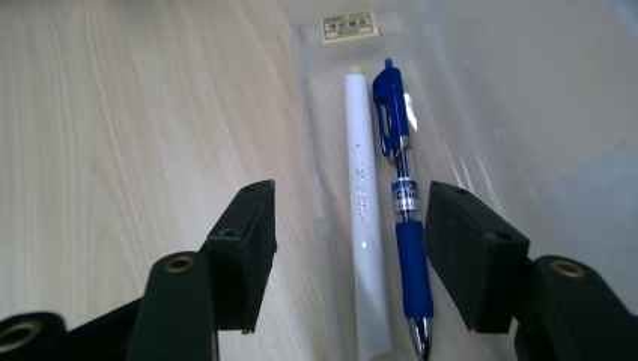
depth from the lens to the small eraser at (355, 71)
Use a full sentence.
The camera sees the small eraser at (355, 71) at a depth of 17.7 centimetres.
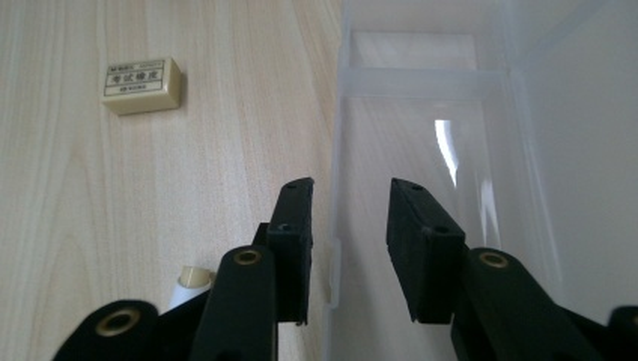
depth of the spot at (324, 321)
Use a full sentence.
The camera sees the spot at (324, 321) at a depth of 12.3 centimetres.
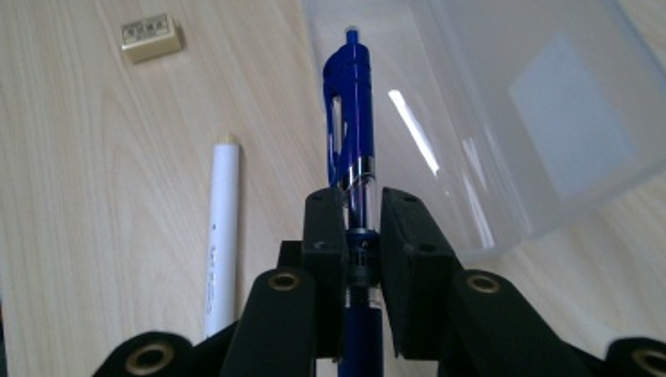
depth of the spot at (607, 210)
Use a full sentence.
The camera sees the spot at (607, 210) at a depth of 18.6 centimetres.
